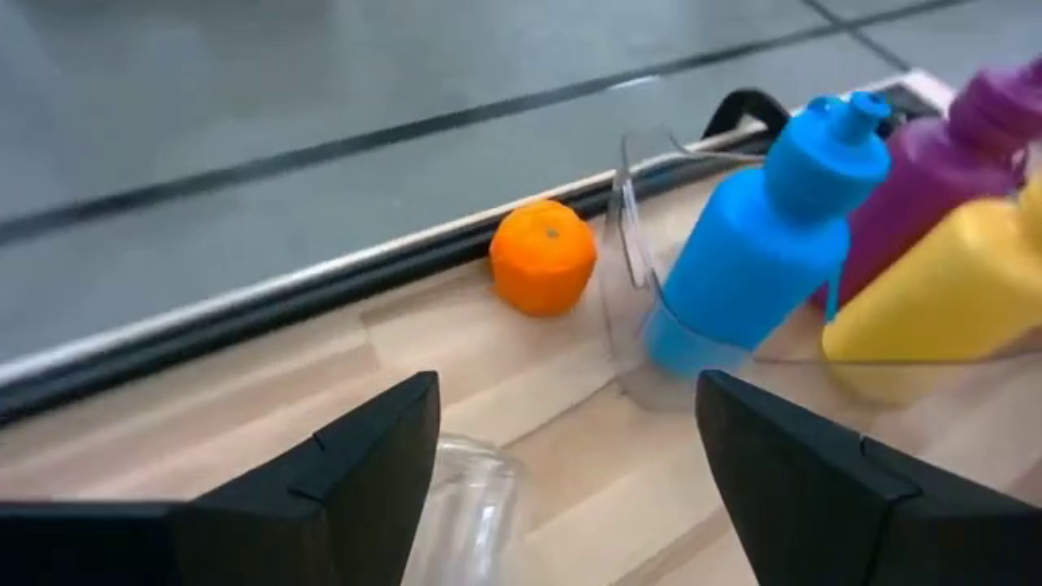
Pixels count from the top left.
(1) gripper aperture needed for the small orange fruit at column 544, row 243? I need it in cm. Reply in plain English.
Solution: The estimated width of the small orange fruit at column 544, row 243 is 6.8 cm.
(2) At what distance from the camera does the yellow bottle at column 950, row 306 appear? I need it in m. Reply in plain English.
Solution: The camera is separated from the yellow bottle at column 950, row 306 by 0.287 m.
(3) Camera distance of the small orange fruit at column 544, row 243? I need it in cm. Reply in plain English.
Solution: The small orange fruit at column 544, row 243 is at a depth of 34.2 cm.
